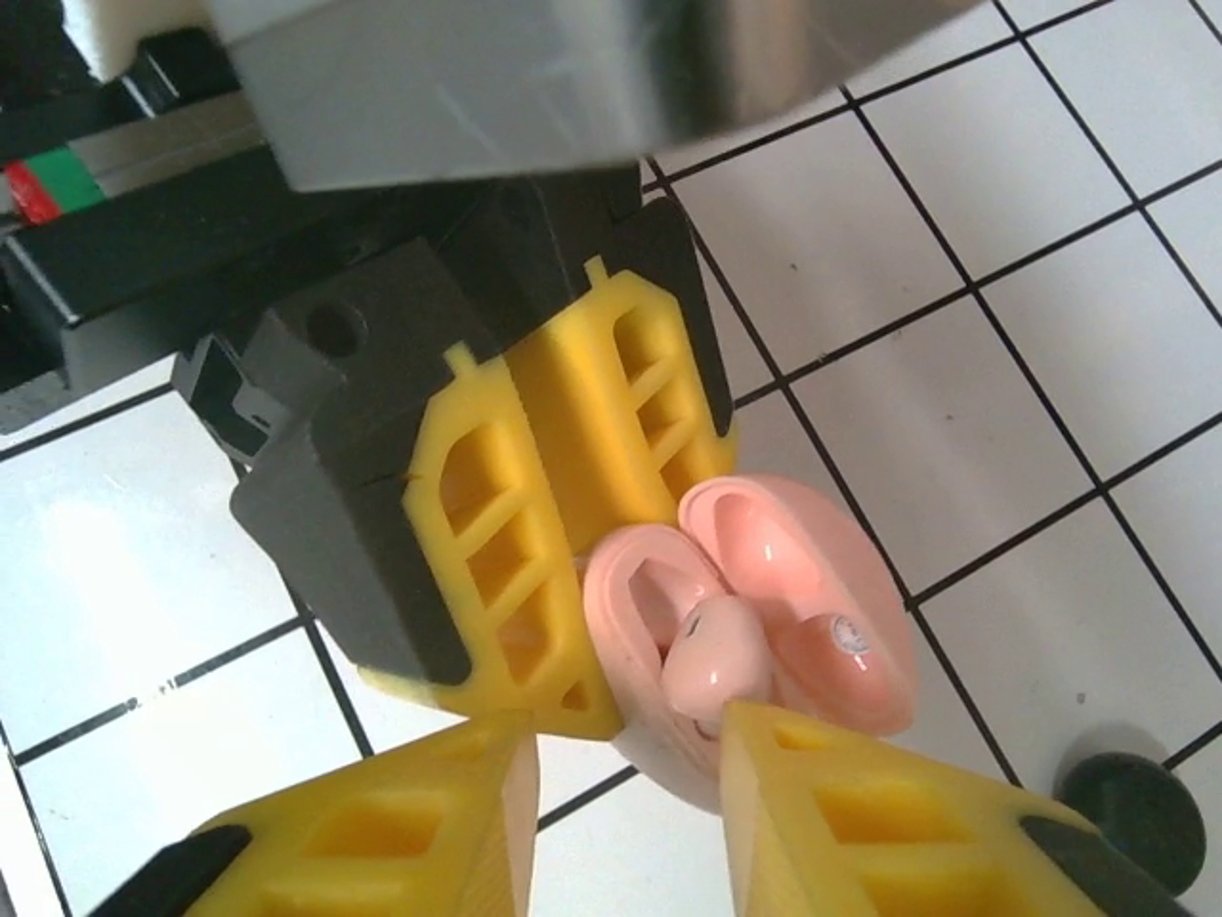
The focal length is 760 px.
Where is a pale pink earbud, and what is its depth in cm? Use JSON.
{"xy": [718, 660], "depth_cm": 10.5}
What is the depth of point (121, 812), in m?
0.243
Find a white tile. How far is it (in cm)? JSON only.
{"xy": [1003, 170], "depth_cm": 34.2}
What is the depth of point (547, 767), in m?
0.261
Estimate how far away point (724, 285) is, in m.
0.312
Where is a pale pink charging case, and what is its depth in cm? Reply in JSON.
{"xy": [760, 539], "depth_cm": 11.0}
